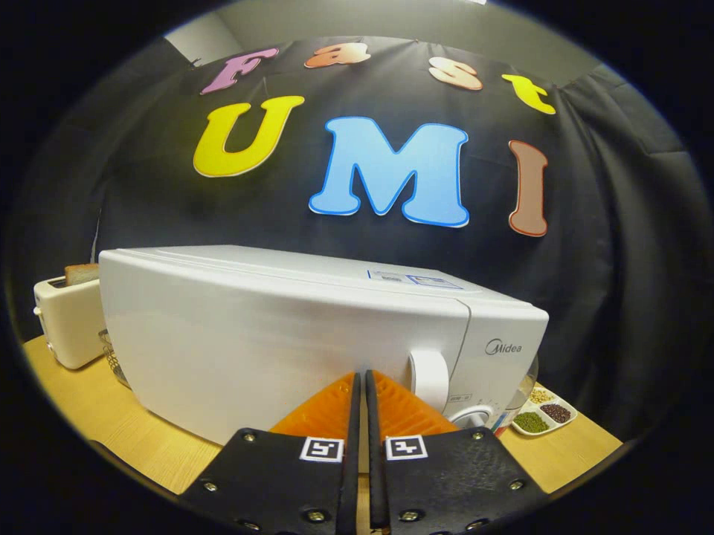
viewer distance to the microwave seen at (268, 334):
13 centimeters
viewer distance to the point at (303, 252):
52 centimeters
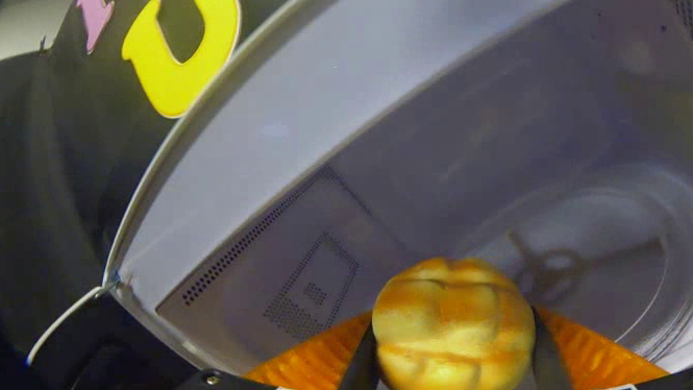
viewer distance to the golden bun seen at (454, 348):
10 centimeters
viewer distance to the point at (539, 359):
9 centimeters
